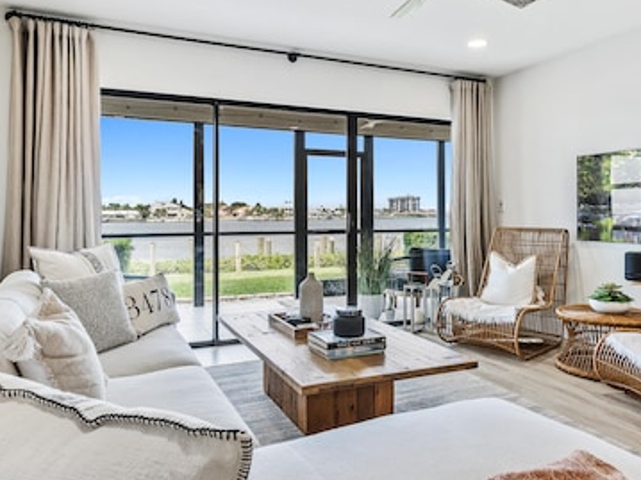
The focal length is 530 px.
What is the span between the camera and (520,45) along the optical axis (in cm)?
427

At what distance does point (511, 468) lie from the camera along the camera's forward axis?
140cm

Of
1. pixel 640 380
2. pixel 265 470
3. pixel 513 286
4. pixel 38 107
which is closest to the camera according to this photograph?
pixel 265 470

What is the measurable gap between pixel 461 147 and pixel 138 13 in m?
3.14

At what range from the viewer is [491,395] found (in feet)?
11.0

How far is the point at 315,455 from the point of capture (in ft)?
4.97

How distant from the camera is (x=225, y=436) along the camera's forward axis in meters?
0.62

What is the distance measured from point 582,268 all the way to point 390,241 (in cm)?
179

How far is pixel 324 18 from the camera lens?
3.71m

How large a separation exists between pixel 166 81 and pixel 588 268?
3818 millimetres

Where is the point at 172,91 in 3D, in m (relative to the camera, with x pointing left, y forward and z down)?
(1.17, 4.22, -1.19)

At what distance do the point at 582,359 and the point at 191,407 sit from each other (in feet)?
9.93

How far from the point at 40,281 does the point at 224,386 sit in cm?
128

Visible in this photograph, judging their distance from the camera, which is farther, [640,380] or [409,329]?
[409,329]

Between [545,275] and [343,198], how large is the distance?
194 centimetres

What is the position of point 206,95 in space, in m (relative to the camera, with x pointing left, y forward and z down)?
(0.92, 4.31, -1.19)

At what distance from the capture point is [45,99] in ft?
12.2

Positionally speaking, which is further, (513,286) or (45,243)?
(513,286)

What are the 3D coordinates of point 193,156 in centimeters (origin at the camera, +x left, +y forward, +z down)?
(105, 447, -72)

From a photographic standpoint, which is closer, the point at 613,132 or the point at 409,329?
the point at 613,132

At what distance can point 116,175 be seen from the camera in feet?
14.4

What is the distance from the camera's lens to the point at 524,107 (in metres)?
5.04

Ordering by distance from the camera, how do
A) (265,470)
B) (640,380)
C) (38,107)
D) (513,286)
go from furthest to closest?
(513,286), (38,107), (640,380), (265,470)
